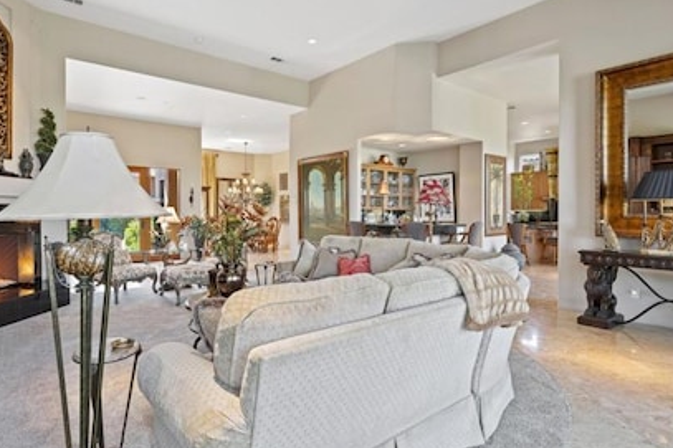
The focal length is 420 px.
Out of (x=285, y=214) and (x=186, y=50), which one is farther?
(x=285, y=214)

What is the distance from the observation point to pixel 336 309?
1493mm

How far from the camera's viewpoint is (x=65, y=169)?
1.26 meters

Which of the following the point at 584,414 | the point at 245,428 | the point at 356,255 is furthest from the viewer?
the point at 356,255

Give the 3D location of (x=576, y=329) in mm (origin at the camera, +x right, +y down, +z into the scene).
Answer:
(2302, 1031, 4524)

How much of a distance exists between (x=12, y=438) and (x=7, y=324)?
2.55 m

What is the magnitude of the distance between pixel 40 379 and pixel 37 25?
14.7 ft

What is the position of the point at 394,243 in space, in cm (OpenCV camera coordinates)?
(55, 20, 446)

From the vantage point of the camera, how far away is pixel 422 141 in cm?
795

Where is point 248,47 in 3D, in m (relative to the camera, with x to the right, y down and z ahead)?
(-1.45, -2.84, 6.47)

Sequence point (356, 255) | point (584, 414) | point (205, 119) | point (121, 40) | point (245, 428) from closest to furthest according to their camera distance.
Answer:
1. point (245, 428)
2. point (584, 414)
3. point (356, 255)
4. point (121, 40)
5. point (205, 119)

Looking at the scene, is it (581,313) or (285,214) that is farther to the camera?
(285,214)

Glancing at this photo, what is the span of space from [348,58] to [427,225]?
3.26 m

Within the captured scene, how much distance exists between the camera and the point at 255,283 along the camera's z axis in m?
6.27

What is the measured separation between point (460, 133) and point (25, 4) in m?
6.61

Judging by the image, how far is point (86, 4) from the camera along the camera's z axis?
483 cm

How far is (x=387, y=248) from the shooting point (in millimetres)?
4445

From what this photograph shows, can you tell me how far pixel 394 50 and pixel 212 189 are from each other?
7940mm

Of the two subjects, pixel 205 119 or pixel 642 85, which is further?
pixel 205 119

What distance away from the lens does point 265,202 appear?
1237 centimetres

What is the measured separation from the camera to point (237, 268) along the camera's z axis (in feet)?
12.6

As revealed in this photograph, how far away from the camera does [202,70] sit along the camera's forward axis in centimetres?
651

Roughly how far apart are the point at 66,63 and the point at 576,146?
650 cm
